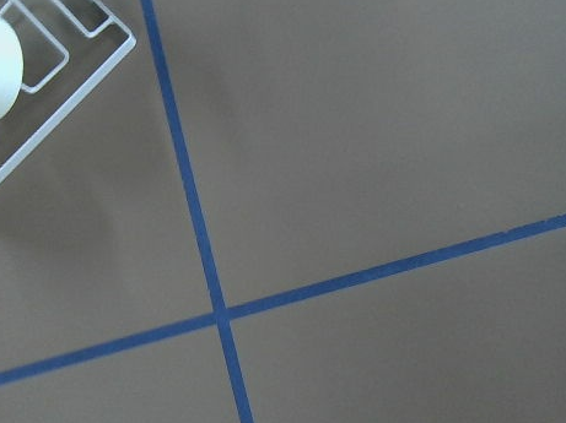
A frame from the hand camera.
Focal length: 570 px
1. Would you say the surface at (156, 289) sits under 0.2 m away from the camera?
no
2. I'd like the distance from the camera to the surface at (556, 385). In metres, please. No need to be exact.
~0.44 m
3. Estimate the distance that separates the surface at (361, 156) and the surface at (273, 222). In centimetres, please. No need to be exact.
~9 cm
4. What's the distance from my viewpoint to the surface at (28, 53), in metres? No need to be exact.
~0.48 m
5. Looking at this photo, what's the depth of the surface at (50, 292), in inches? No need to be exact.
~18 in
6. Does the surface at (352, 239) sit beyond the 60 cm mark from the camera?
no
